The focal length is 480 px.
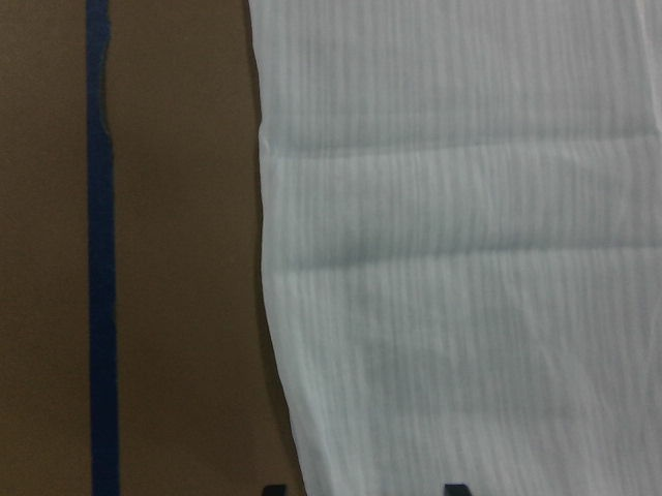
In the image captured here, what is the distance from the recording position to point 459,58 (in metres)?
0.187

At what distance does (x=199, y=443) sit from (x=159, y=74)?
0.462ft

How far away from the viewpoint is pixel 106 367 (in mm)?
177

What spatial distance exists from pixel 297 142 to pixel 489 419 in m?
0.125

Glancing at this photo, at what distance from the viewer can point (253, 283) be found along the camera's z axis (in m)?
0.180

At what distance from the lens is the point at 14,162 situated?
185 mm

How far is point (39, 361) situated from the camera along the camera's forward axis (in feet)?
0.580

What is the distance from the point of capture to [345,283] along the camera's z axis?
0.588 ft

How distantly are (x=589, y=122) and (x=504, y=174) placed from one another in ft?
0.128

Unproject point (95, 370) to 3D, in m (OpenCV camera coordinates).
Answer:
(-0.087, 0.044, 0.177)

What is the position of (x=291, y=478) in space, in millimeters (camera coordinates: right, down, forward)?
(-14, 82, 172)

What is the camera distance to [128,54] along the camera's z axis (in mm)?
189

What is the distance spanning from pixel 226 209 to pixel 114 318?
0.190ft

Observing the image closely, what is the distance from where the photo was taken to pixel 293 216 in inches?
7.13

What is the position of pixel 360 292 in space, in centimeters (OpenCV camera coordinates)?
(1.1, 1.6, 17.9)

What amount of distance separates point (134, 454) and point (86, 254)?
7.6 cm

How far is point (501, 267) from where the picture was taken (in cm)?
18.0

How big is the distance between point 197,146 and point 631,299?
173mm
